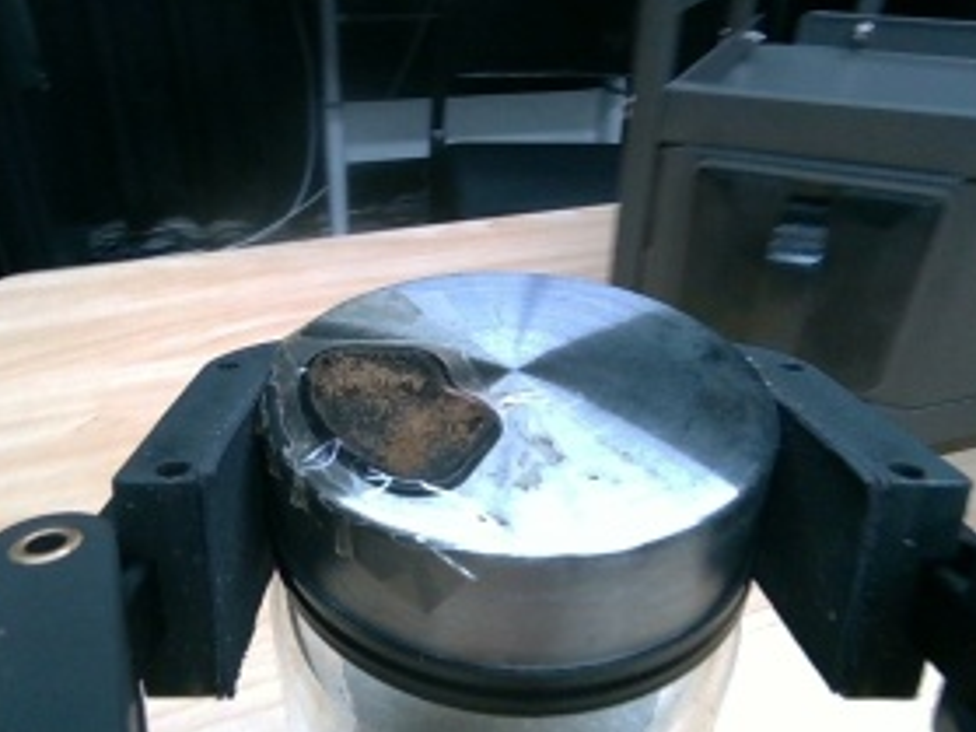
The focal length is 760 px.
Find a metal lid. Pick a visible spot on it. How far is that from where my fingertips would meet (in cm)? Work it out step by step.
Where the fingertips would meet: pixel (487, 405), depth ≈ 11.4 cm
Metal lid: pixel (522, 429), depth ≈ 7.5 cm
Ahead = object depth − fingertip depth = 7.5 − 11.4 = -3.9 cm
Right of the fingertips ≈ 0.0 cm
Down from the fingertips ≈ 0.0 cm
Total distance = √(ahead² + right² + down²) = √((-3.9)² + 0.0² + 0.0²) = 3.9 cm
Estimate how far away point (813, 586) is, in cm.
7.7
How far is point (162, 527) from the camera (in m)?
0.069
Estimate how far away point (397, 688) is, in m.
0.072
